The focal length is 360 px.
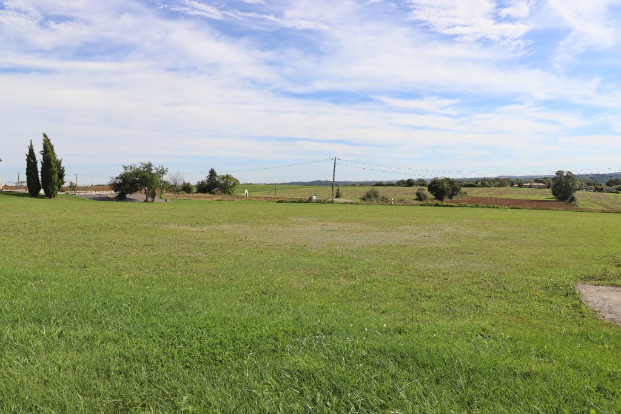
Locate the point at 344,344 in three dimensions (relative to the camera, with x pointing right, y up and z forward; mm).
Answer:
(353, -1416, 3727)

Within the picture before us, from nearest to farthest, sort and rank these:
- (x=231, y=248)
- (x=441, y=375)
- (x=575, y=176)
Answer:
1. (x=441, y=375)
2. (x=231, y=248)
3. (x=575, y=176)

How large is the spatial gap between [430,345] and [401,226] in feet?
62.2

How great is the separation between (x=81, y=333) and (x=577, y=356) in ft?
17.0

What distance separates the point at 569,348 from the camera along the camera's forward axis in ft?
13.1

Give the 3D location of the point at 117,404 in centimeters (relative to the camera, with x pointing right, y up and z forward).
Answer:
(-150, -154, 282)

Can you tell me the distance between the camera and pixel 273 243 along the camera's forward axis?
47.7 feet

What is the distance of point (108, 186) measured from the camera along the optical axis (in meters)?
70.6

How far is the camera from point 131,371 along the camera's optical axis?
322 cm

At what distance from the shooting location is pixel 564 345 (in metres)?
4.13

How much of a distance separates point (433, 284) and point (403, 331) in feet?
12.6

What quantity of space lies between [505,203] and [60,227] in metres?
51.0

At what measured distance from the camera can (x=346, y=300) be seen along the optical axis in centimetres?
658

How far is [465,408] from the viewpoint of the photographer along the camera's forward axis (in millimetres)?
2695

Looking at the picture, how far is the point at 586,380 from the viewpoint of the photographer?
302cm

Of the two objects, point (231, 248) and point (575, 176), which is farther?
point (575, 176)

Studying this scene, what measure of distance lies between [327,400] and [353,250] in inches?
403

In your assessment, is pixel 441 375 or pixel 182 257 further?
pixel 182 257

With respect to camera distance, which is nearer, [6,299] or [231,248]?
[6,299]

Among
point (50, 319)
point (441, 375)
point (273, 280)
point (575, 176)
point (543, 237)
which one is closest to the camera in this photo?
point (441, 375)

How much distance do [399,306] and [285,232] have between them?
12.3 metres

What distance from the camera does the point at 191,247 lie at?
502 inches

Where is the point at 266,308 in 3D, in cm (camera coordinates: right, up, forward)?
(-66, -153, 544)
